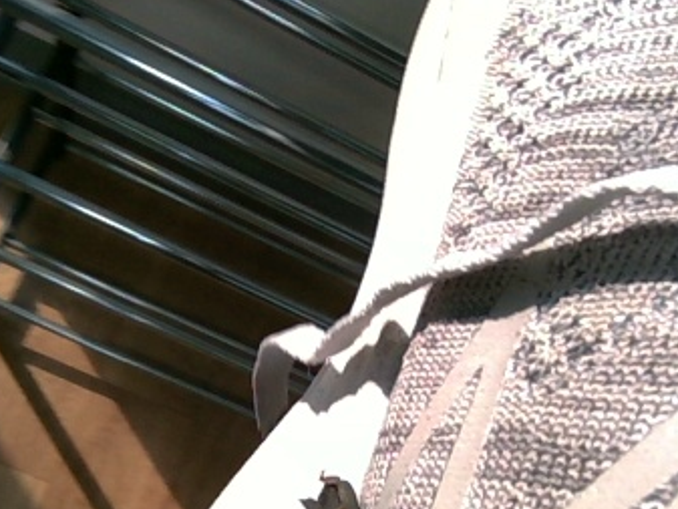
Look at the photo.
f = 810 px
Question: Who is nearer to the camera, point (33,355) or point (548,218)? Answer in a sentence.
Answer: Point (548,218) is closer.

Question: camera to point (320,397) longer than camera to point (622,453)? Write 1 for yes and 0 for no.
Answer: 1

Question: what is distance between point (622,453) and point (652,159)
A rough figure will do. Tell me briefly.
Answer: About 3 cm.

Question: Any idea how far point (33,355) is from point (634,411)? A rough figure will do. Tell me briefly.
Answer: 66 cm or so.

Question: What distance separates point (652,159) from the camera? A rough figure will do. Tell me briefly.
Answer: Roughly 9 cm from the viewpoint.

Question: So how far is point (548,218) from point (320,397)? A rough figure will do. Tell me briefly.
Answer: 5 cm or so.

